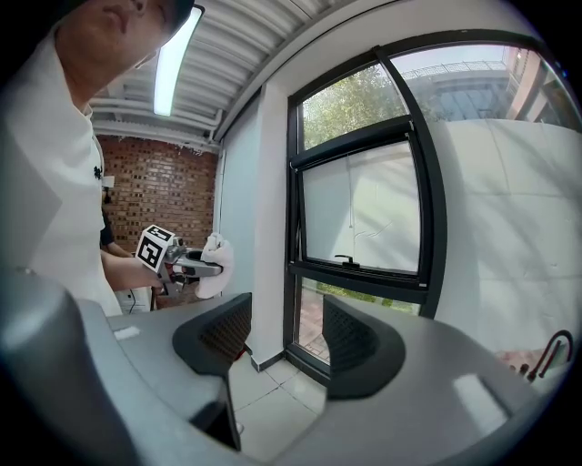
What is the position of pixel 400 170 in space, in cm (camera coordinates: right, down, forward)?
(42.7, -22.8, 42.7)

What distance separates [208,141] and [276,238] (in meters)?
1.750

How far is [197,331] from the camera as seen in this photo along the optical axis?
0.148ft

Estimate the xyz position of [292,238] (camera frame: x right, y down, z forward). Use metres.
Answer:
(0.012, 0.058, 0.843)

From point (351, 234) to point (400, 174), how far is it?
0.346 metres

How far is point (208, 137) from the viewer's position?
5.055ft

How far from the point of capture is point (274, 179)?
78.7 cm

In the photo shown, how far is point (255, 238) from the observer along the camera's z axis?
29.08 inches

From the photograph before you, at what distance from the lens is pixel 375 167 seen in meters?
0.490

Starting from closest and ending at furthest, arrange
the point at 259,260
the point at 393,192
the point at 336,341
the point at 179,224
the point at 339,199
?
the point at 336,341
the point at 393,192
the point at 339,199
the point at 259,260
the point at 179,224

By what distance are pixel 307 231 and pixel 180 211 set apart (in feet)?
4.939

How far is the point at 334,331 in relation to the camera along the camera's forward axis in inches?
2.95

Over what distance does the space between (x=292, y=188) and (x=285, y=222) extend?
212mm

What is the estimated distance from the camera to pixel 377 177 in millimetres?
495

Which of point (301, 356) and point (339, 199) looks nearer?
point (339, 199)

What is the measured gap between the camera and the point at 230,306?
0.071 meters

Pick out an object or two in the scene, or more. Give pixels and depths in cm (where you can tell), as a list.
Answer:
- cloth (215, 286): 27.6 cm
- black window handle (350, 264)

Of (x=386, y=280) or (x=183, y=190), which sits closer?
(x=386, y=280)
